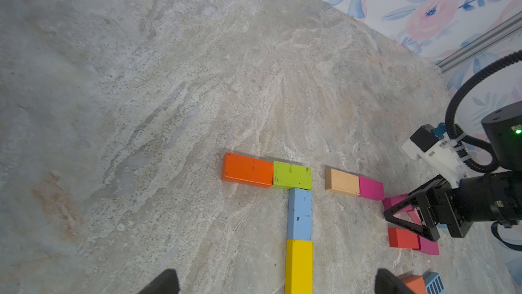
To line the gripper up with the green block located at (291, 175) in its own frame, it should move 18 mm to the right and 52 mm down.
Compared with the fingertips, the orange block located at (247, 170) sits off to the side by 34 mm to the left.
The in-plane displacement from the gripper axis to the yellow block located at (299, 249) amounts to 26 mm to the right and 114 mm down.
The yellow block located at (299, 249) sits 248 mm from the camera.
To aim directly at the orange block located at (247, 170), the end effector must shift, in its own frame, down.
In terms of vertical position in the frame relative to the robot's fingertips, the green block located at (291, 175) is further up.
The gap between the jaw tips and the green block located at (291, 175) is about 179 mm.
